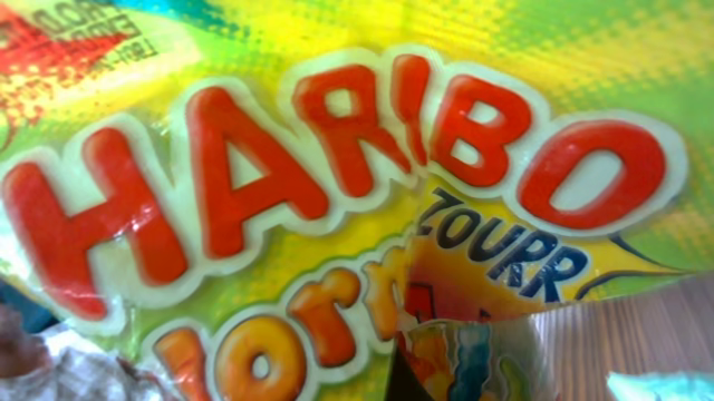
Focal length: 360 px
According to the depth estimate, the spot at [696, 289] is 26.3 cm from the camera.
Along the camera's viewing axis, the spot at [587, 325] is 30.7 cm out.
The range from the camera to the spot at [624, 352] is 27.3 cm.
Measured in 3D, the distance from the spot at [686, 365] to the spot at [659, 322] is 3.4 cm.
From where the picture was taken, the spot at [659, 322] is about 26.8 cm away.
